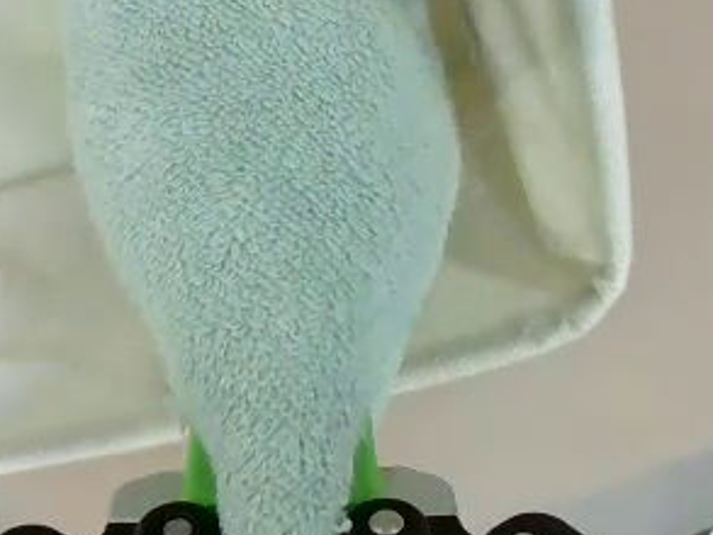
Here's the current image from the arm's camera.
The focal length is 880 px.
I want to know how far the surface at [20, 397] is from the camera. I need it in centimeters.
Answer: 27
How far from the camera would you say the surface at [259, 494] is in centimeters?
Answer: 11
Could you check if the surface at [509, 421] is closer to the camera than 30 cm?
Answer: No.
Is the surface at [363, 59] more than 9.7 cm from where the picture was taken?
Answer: Yes.
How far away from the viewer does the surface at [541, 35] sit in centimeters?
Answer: 20
